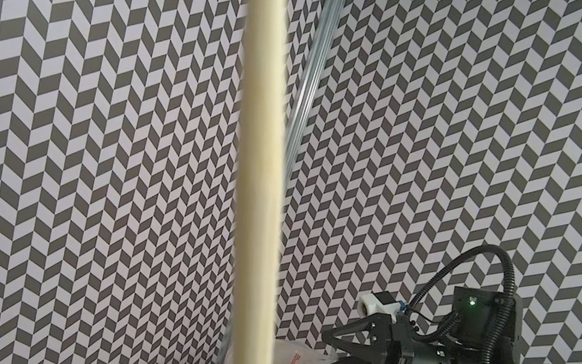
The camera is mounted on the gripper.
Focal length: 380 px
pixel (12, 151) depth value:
42.3 centimetres
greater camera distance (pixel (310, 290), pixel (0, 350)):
Pixel (310, 290)
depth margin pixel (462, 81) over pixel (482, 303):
29.9 centimetres
